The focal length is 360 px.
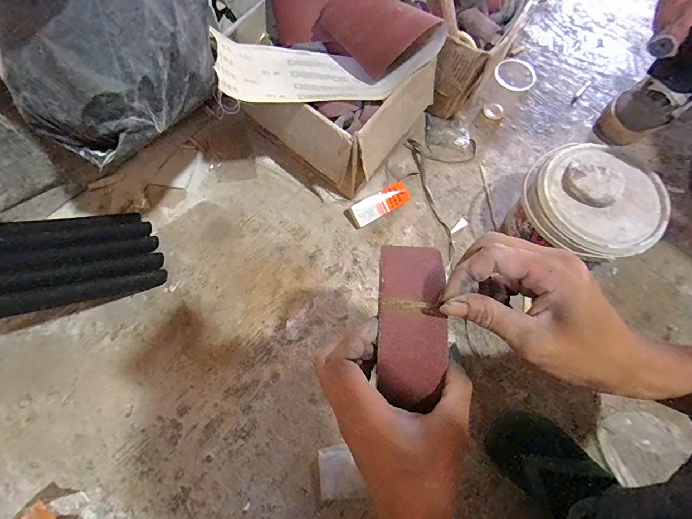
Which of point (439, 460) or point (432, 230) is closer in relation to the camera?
point (439, 460)

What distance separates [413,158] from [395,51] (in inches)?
7.83

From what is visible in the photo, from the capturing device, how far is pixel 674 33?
1.377 feet

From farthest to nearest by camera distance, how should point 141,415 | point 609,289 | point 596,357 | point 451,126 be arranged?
point 451,126 → point 609,289 → point 141,415 → point 596,357

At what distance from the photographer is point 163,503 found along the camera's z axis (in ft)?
1.603

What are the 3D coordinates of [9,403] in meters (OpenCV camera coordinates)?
(-0.488, 0.209, 0.526)

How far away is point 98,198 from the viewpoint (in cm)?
63.9

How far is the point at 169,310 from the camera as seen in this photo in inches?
22.98

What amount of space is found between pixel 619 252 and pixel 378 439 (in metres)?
0.464

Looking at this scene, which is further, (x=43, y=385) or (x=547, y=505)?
(x=43, y=385)

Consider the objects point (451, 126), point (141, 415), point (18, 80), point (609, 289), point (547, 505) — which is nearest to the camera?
point (18, 80)

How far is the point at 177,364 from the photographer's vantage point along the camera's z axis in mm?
554

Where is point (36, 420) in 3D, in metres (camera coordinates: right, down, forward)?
(-0.444, 0.231, 0.520)

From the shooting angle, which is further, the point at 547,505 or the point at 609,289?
the point at 609,289

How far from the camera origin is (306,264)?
0.614m

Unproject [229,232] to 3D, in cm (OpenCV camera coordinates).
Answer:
(-20.3, -4.7, 63.2)

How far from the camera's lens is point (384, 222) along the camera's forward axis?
64.5cm

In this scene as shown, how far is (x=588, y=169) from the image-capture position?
1.721 ft

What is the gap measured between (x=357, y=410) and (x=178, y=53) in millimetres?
370

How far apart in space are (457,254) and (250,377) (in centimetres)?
39.5

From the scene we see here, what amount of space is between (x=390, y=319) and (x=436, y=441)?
0.081 m

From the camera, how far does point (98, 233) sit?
538 millimetres

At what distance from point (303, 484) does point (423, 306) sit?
0.390 metres
